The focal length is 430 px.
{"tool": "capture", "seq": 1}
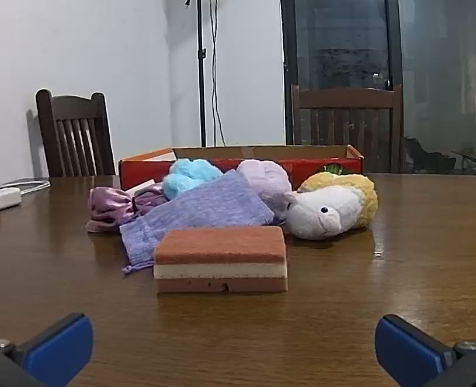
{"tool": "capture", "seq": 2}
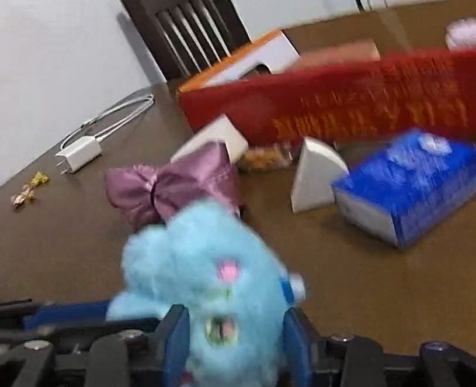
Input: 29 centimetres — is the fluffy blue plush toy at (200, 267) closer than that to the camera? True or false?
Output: True
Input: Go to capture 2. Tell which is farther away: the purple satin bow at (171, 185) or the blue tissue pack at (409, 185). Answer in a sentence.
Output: Out of the purple satin bow at (171, 185) and the blue tissue pack at (409, 185), the one further from the camera is the purple satin bow.
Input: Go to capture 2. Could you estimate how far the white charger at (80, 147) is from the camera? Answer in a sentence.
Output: Along the camera's viewing axis, the white charger at (80, 147) is 56 centimetres out.
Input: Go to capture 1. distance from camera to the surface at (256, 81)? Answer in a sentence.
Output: The surface at (256, 81) lies at roughly 218 centimetres from the camera.
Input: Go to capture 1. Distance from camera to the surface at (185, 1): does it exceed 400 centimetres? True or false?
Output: False
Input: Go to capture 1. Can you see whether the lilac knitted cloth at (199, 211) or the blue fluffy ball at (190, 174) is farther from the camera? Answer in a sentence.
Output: When the lilac knitted cloth at (199, 211) and the blue fluffy ball at (190, 174) are compared by camera distance, the farther is the blue fluffy ball.
